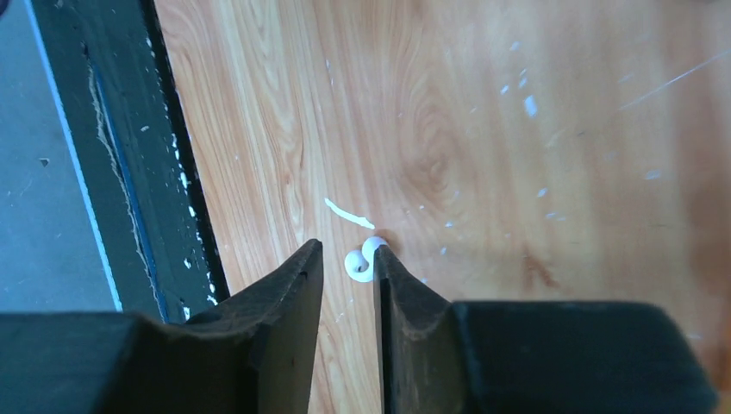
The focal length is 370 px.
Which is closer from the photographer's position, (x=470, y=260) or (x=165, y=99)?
(x=470, y=260)

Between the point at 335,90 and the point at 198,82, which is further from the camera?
the point at 198,82

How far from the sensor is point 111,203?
0.989 ft

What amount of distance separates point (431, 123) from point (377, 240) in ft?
0.223

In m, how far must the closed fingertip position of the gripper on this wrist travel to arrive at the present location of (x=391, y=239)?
0.057

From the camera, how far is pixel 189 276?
282 mm

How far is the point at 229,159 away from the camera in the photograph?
9.51 inches

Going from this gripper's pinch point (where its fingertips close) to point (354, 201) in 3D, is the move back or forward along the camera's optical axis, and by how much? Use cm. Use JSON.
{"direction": "forward", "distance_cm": 5.8}

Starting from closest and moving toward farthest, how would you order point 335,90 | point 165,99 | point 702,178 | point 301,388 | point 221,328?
point 221,328
point 301,388
point 702,178
point 335,90
point 165,99

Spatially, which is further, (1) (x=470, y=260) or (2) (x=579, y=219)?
(1) (x=470, y=260)

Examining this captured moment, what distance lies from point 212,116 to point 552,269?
21.7 centimetres

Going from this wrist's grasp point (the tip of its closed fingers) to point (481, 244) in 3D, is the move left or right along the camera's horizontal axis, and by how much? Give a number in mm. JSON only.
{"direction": "right", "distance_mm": 65}

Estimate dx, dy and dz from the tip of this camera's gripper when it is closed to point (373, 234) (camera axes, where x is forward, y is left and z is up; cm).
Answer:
(5.7, -1.3, 0.2)

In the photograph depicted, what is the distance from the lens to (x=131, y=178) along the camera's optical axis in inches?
11.34

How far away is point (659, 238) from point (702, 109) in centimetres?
5.1

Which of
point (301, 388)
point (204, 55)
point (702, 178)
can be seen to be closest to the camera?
point (301, 388)

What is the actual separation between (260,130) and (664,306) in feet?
0.724

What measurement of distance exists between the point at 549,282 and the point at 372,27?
0.491 ft

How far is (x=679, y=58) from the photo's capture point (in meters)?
0.136

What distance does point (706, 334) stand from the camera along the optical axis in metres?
0.149

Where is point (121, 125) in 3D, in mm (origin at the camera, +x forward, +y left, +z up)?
(280, 184, 61)

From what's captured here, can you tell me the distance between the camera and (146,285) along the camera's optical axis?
30.2cm

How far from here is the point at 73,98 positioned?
29.6cm

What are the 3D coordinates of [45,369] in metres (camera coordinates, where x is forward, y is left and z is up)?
(0.031, 0.027, -0.014)

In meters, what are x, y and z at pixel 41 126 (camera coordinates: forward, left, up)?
(0.324, 0.284, 0.070)

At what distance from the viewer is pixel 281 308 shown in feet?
0.273

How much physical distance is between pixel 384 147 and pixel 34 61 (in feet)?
1.065
